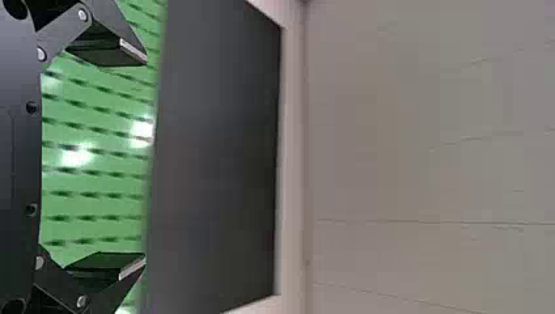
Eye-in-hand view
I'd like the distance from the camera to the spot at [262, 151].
Approx. 115.1 centimeters

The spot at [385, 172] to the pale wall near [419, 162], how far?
Approx. 13.8 centimeters

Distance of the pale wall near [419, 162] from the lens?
Approx. 111.1 centimeters

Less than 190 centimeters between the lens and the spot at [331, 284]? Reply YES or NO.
YES

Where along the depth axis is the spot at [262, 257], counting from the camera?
Approx. 110.1 centimeters

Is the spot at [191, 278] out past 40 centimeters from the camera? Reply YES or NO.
YES

